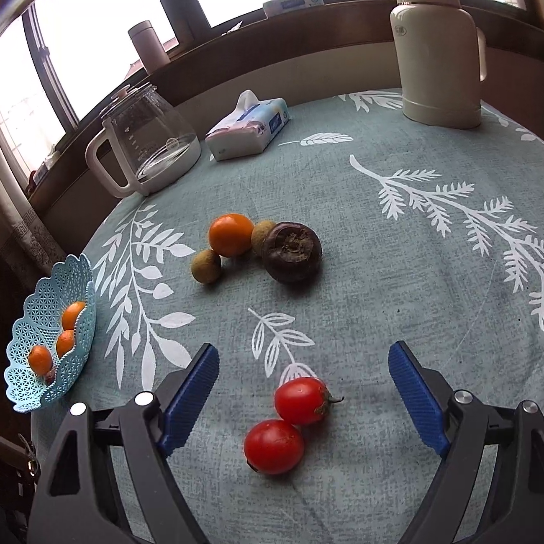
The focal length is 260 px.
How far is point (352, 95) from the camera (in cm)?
39.2
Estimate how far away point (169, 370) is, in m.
0.166
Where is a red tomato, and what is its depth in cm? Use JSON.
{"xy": [272, 446], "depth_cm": 10.0}
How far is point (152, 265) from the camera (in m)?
0.250
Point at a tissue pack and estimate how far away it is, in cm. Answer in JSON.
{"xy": [246, 131], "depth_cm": 31.3}
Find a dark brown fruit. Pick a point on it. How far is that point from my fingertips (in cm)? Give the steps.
Where the fingertips would meet: at (305, 347), depth ~ 12.9 cm
Dark brown fruit: at (290, 250), depth ~ 17.2 cm
Ahead = object depth - fingertip depth = 17.2 - 12.9 = 4.3 cm
Right of the fingertips ~ -1.0 cm
Down from the fingertips ~ -5.4 cm
Distance = sqrt(ahead**2 + right**2 + down**2) = sqrt(4.3**2 + (-1.0)**2 + (-5.4)**2) = 7.0 cm
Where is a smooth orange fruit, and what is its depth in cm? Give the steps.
Position in the image: (230, 233)
Edge pixels: (227, 257), (233, 213)
Size in pixels = sqrt((233 - 227)**2 + (257 - 213)**2) = 44 px
True size ~ 3.6 cm
Depth = focal length * true size / size in pixels = 260 * 3.6 / 44 = 21.3 cm
